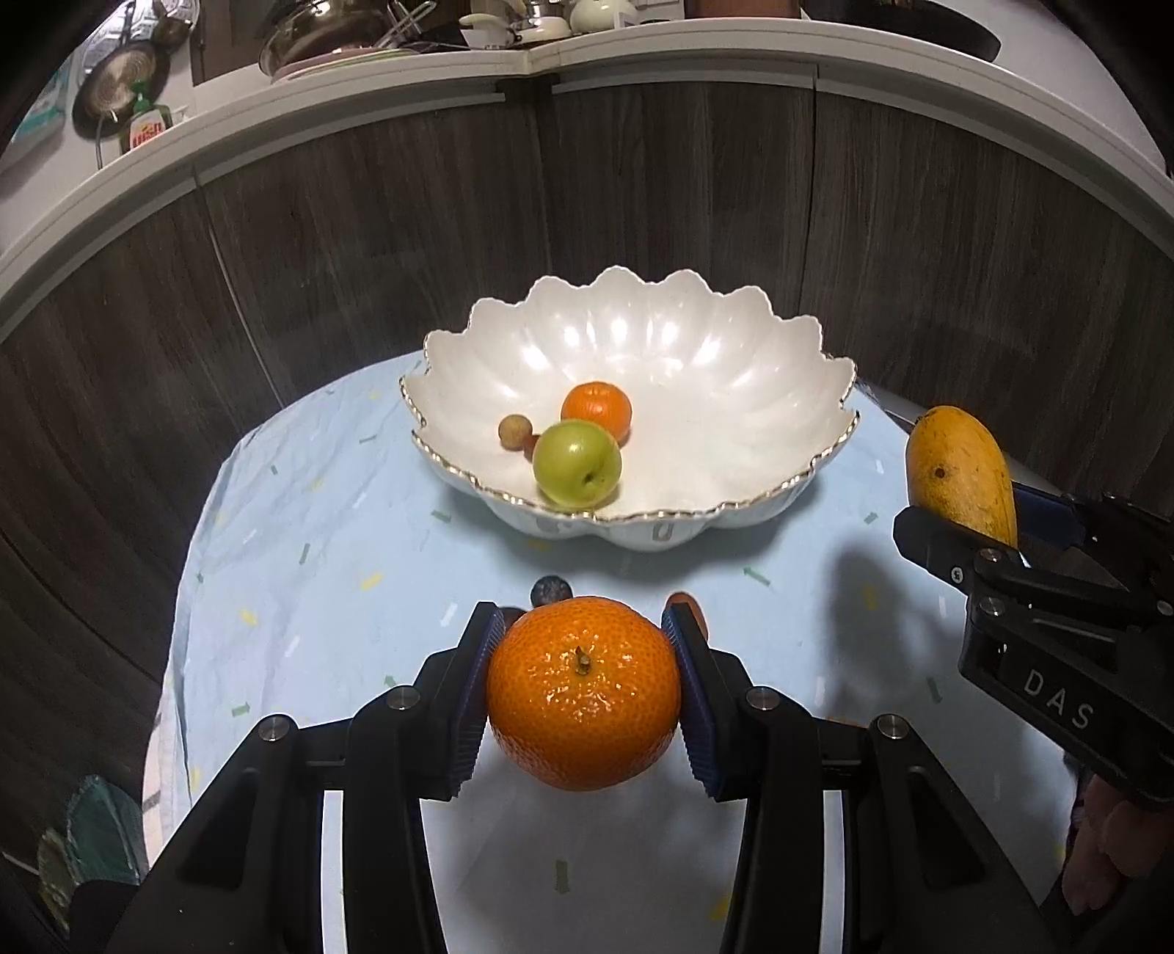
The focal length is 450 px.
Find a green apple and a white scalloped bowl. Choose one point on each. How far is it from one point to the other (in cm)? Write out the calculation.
Green apple: at (577, 455), depth ≈ 23.1 cm
White scalloped bowl: at (739, 412), depth ≈ 30.7 cm
Gap in the image plane ≈ 12.3 cm
Depth gap = 30.7 - 23.1 = 7.6 cm
Total distance = √(gap in the image plane² + depth gap²) = √(12.3² + 7.6²) = 14.5 cm
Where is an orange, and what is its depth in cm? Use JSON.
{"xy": [585, 684], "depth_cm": 8.3}
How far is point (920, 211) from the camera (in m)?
0.26
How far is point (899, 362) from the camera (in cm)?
37.7
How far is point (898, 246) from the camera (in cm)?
30.2
